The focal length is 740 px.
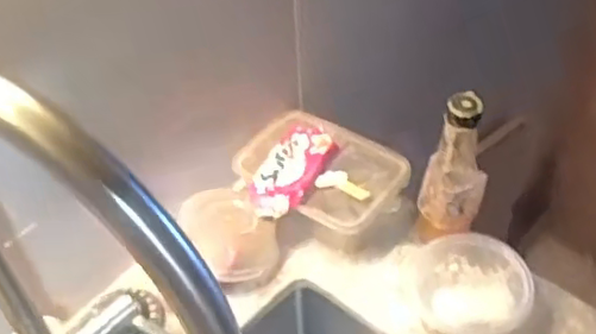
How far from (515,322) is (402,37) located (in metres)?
0.621

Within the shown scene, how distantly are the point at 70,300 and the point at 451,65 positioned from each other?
2.665 feet

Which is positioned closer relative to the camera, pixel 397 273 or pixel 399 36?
pixel 397 273

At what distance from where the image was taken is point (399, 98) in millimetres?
1303

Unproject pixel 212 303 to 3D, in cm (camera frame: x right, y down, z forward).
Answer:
(-3.9, 6.2, 33.5)

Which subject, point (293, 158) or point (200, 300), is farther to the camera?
point (293, 158)

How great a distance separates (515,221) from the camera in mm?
1907

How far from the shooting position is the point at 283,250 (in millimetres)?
802

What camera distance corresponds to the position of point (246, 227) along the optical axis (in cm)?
77.2

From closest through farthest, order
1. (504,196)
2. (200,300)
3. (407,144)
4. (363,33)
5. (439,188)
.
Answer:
(200,300) → (439,188) → (363,33) → (407,144) → (504,196)

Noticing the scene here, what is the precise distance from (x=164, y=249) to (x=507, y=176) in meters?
1.628

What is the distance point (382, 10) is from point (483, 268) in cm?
53.2

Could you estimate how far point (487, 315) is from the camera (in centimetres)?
70.1

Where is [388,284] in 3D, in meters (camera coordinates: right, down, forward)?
(0.092, 0.120, 0.749)

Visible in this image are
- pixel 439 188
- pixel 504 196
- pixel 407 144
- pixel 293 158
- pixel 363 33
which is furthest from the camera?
pixel 504 196

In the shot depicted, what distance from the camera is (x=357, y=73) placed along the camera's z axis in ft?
4.052

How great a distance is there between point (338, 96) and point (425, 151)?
237mm

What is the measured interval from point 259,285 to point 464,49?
0.698m

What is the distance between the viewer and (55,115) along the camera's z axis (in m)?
0.317

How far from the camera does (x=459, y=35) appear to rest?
4.162ft

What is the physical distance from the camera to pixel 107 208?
0.316m

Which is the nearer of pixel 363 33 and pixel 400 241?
pixel 400 241

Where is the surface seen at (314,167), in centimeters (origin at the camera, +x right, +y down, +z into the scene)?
(1.8, 0.0, 80.2)
